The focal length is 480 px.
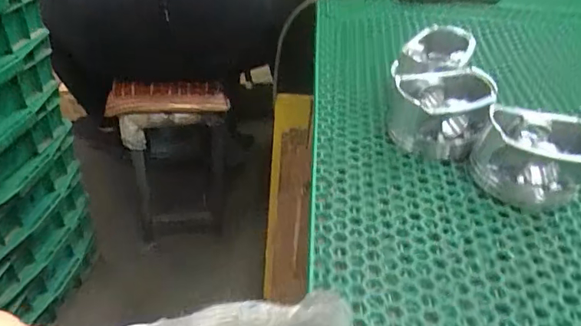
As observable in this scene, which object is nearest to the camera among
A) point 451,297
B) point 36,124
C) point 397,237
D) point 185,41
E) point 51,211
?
point 451,297

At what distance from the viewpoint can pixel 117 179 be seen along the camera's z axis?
4.754 feet

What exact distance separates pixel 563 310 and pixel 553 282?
20 mm

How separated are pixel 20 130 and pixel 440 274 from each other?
70.1cm

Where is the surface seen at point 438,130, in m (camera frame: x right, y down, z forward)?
(0.116, -0.025, 0.389)

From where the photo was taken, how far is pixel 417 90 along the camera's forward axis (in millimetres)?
432

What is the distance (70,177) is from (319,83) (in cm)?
63.4

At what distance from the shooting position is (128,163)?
4.748ft

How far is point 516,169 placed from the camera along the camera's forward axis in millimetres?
352

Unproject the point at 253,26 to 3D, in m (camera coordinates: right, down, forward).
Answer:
(-0.113, -0.411, 1.471)

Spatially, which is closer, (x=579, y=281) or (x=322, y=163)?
(x=579, y=281)

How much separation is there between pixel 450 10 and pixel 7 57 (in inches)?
24.60

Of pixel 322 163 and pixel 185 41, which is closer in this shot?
pixel 322 163

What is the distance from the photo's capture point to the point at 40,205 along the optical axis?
83.7 centimetres

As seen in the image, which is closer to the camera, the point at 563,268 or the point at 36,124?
the point at 563,268

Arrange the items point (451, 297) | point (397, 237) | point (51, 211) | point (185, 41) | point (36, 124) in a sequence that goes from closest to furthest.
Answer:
1. point (451, 297)
2. point (397, 237)
3. point (36, 124)
4. point (51, 211)
5. point (185, 41)

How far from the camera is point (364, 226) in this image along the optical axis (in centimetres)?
33.2

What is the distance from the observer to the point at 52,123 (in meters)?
0.843

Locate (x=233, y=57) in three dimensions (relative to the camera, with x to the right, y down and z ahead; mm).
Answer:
(-191, -353, 1620)

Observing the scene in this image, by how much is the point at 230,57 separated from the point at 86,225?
802 millimetres

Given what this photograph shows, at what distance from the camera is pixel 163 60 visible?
1.433m

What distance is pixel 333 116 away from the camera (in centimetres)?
44.3

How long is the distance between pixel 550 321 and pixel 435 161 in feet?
0.479
